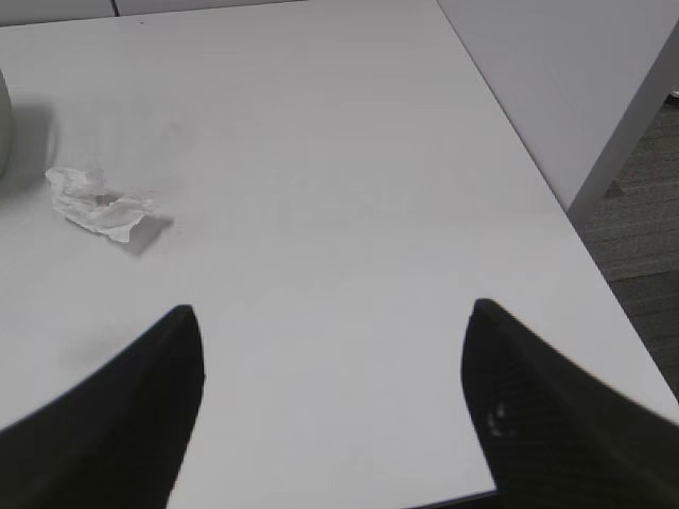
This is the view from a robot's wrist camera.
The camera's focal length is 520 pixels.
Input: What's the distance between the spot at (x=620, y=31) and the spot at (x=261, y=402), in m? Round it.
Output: About 0.33 meters
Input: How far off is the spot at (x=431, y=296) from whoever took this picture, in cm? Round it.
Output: About 37 centimeters
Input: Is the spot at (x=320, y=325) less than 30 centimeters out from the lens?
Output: No
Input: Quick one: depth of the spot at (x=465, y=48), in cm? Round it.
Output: About 57 centimeters
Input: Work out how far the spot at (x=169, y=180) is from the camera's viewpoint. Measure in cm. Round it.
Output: About 43 centimeters
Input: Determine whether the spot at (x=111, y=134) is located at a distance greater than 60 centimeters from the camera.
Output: No
